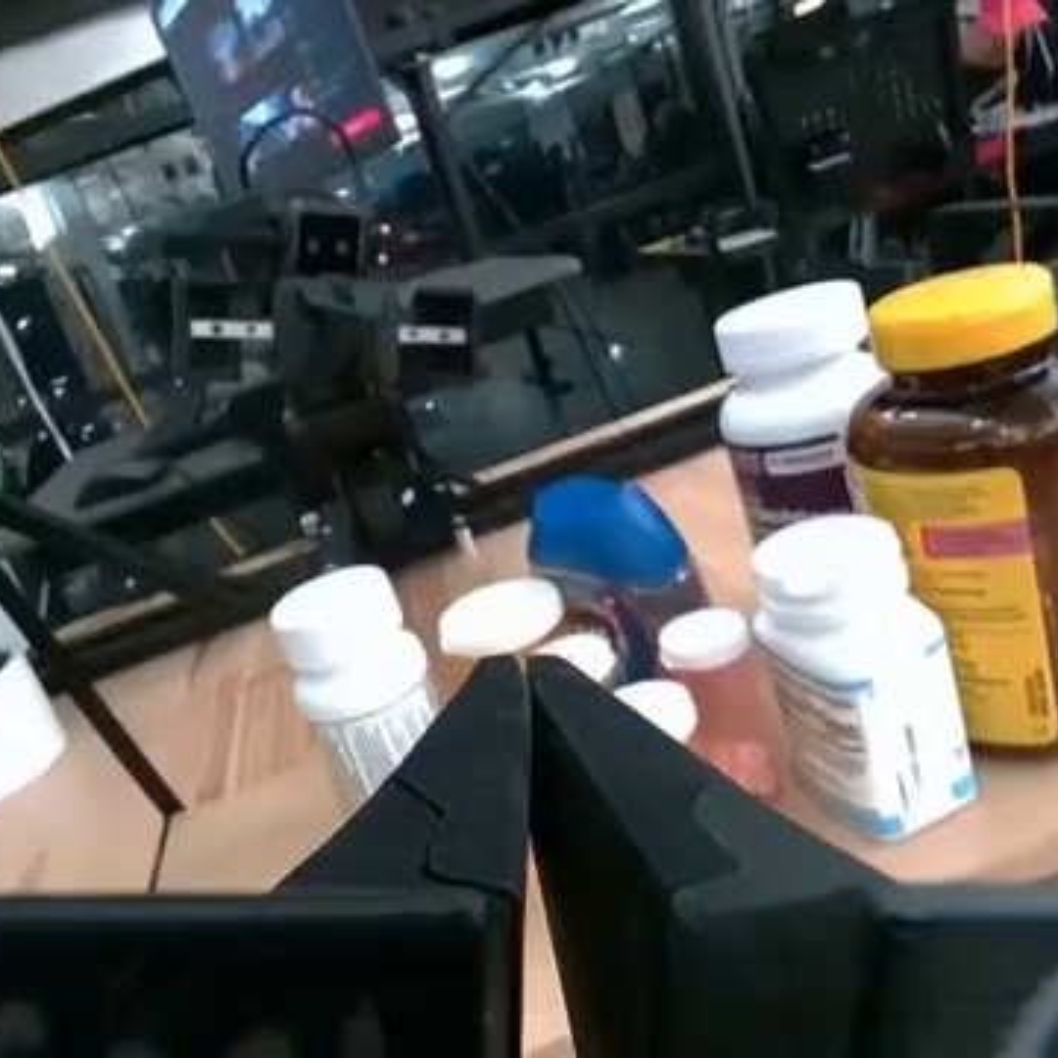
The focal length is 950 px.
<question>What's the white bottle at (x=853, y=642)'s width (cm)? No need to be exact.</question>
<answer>Approximately 5 cm.</answer>
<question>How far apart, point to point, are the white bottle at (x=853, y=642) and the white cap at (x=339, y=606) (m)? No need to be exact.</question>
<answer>Approximately 0.16 m.</answer>
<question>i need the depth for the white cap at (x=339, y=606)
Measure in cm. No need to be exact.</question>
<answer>Approximately 32 cm.</answer>
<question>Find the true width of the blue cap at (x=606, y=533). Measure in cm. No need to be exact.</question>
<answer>Approximately 3 cm.</answer>
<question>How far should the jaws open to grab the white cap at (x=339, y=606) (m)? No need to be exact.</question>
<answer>Approximately 0.04 m.</answer>
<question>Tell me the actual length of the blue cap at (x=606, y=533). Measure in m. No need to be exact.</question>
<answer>Approximately 0.05 m.</answer>
